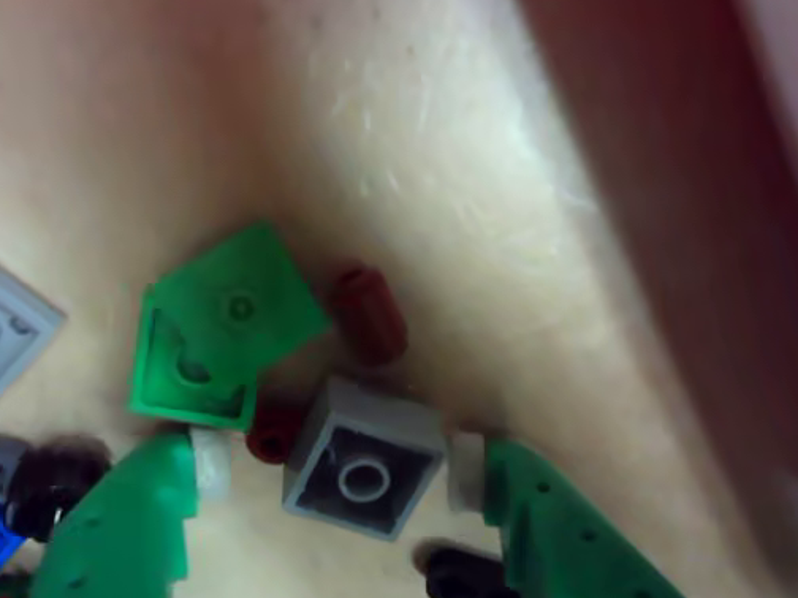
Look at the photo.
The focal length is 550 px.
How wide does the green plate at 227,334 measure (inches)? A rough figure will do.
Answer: 1 in
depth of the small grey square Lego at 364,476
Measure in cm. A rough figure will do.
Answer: 11 cm
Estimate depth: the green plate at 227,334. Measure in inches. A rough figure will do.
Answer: 4 in
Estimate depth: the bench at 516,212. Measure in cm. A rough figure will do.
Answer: 11 cm
